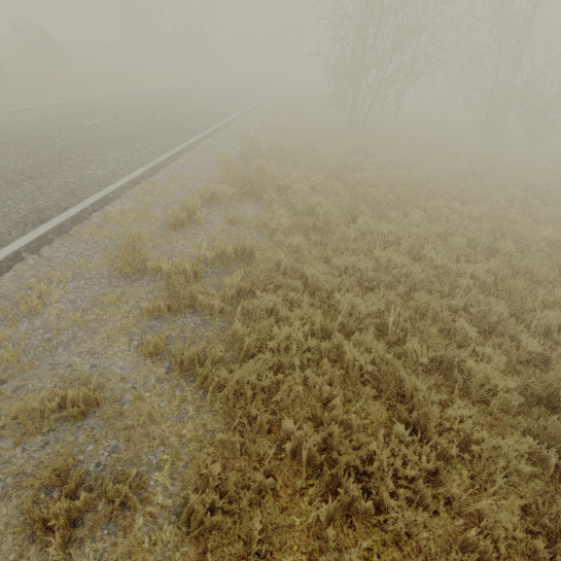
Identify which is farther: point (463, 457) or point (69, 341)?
point (69, 341)

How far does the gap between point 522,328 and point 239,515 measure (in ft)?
15.8

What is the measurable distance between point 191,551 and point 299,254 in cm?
453

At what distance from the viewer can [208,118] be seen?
1589cm

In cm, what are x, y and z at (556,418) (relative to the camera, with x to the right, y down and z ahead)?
(325, 162, 371)

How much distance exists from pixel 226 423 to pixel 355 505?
1.51m

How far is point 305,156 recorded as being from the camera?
12.6 metres

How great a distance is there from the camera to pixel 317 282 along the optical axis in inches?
221

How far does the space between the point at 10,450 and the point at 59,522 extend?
105 centimetres

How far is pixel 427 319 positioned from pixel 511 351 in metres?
1.18

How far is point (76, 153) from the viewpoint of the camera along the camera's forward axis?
9346 mm

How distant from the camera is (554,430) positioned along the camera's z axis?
11.4ft

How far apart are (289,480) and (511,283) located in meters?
4.91

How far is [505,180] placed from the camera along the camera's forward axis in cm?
1228

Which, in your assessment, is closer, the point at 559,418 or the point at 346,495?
the point at 346,495

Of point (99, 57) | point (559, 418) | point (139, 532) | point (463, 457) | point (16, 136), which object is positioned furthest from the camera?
point (99, 57)

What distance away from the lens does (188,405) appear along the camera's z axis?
366 cm

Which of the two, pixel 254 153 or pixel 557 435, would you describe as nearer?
pixel 557 435

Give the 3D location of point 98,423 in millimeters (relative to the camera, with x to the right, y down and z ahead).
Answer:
(-1802, 1424, 3337)

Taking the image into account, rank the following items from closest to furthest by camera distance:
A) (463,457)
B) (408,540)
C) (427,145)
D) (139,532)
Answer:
(139,532), (408,540), (463,457), (427,145)

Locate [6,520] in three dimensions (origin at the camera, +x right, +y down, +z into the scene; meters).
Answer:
(-2.12, 1.87, 2.63)

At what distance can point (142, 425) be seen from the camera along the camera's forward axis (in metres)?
3.37
